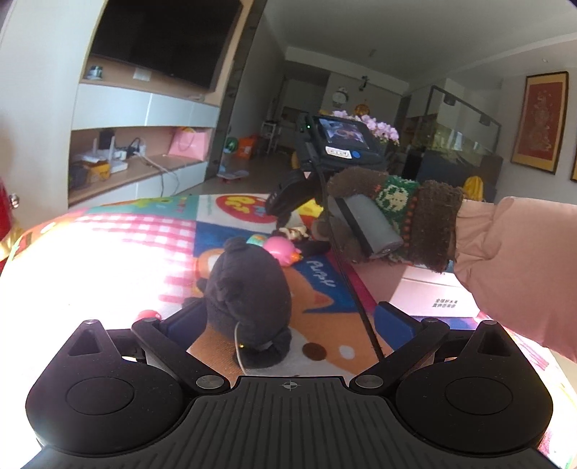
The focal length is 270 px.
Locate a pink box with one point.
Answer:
(433, 296)

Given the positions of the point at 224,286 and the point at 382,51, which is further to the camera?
the point at 382,51

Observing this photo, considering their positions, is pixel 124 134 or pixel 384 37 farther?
pixel 384 37

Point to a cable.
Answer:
(351,289)

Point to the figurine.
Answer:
(292, 232)

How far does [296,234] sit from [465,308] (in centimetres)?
28.3

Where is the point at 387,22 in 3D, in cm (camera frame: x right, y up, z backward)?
(132.2, 290.5, -258.1)

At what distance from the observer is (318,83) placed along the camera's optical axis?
5406mm

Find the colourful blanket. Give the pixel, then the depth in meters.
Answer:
[144, 252], 0.277 meters

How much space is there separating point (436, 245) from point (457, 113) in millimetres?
4127

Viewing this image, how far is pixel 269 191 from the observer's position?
2753 millimetres

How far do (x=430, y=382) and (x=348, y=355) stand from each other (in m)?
0.186

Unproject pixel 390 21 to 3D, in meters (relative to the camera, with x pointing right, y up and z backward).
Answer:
(1.345, 2.885, -2.530)

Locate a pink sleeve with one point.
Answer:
(516, 267)

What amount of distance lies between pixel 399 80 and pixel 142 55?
5.345m

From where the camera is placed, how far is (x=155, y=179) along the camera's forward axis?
5.098 ft

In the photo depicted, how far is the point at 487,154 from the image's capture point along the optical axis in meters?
2.266

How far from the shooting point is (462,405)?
4.4 cm

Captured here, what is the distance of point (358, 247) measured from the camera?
0.789 ft

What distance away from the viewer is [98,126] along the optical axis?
0.917 meters

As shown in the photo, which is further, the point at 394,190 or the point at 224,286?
the point at 394,190

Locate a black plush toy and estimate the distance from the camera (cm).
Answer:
[249, 288], 18.3 cm

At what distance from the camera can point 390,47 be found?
131.75 inches
